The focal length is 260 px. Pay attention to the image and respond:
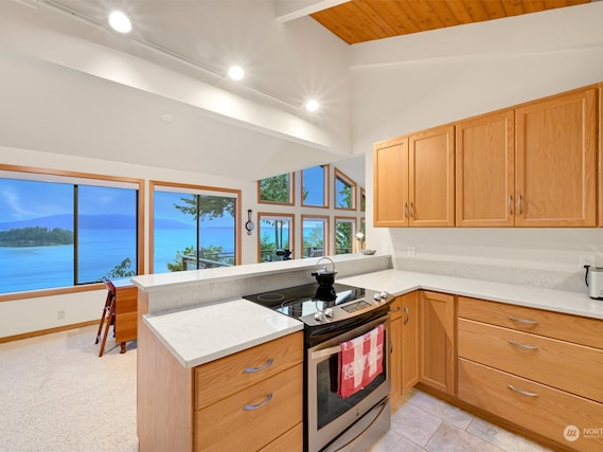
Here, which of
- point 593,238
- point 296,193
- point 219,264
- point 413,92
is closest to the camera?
point 593,238

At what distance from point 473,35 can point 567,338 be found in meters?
2.63

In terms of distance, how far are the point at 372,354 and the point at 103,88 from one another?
3887mm

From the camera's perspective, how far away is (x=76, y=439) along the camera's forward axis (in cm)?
183

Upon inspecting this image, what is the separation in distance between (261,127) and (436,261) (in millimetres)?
2258

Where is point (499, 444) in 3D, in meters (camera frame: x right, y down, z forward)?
(1.31, 1.44, 1.74)

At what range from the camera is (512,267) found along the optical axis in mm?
2266

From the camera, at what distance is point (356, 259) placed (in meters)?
2.68

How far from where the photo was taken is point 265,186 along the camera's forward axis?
6.61 meters

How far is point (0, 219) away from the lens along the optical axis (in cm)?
354

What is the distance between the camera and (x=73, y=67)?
1731mm

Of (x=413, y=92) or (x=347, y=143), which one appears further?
(x=347, y=143)

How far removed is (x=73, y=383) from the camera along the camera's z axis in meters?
2.47

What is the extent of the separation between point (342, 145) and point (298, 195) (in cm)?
378

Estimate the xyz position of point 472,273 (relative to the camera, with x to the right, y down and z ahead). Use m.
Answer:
(1.60, 0.45, 2.47)

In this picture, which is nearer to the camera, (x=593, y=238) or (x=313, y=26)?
(x=593, y=238)

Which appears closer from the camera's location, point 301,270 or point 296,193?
point 301,270

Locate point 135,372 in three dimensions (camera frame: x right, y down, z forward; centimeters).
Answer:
(-169, 149, 270)

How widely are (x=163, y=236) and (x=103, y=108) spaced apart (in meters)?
2.31

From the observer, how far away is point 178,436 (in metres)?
1.10

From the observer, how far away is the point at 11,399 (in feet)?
7.35

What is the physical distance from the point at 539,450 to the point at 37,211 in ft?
19.9

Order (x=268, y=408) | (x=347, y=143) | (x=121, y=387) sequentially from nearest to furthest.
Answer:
1. (x=268, y=408)
2. (x=121, y=387)
3. (x=347, y=143)
